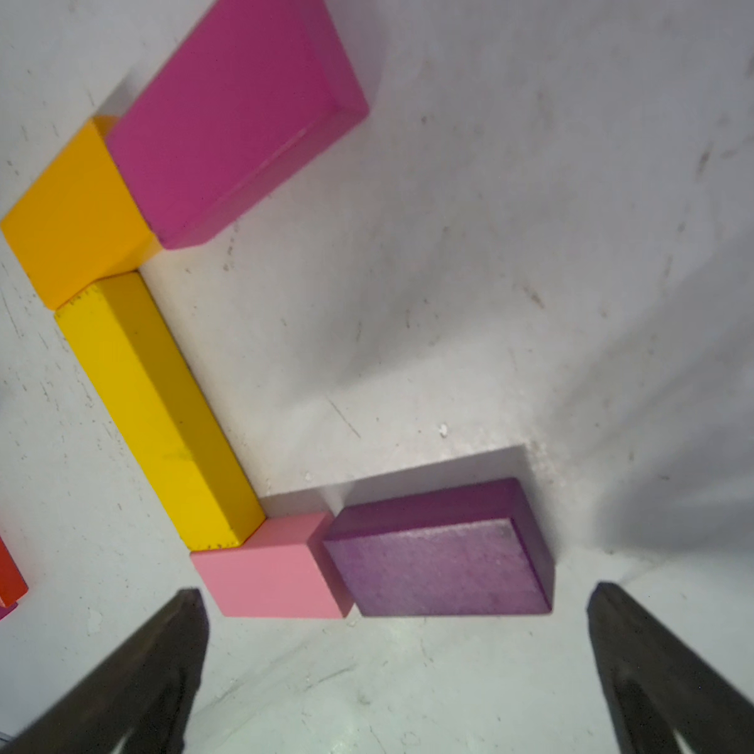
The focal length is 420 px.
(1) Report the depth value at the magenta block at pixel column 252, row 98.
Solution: I'd estimate 3.3 inches.
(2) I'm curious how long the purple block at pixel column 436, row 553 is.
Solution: close to 2.3 inches
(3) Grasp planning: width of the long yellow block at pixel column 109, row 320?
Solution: Around 1.2 inches, I'd say.
